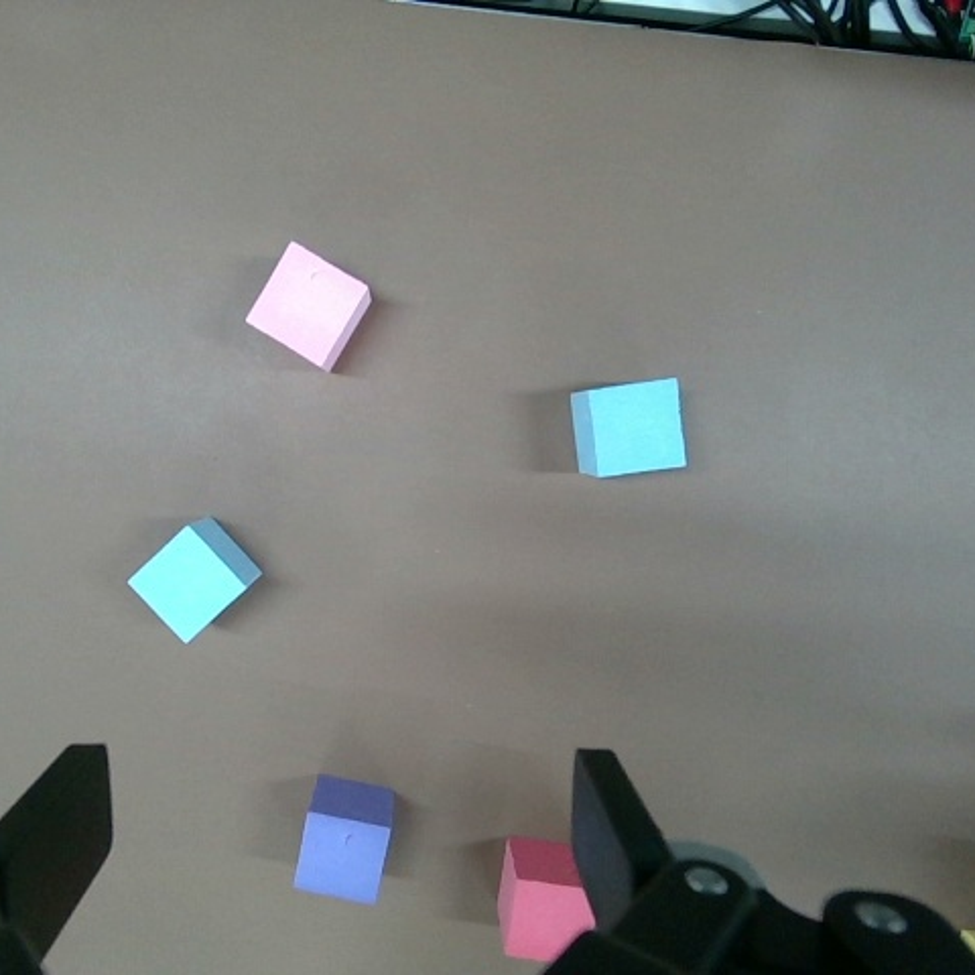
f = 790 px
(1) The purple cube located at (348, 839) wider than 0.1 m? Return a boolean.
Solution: false
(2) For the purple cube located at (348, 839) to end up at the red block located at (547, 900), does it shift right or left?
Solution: right
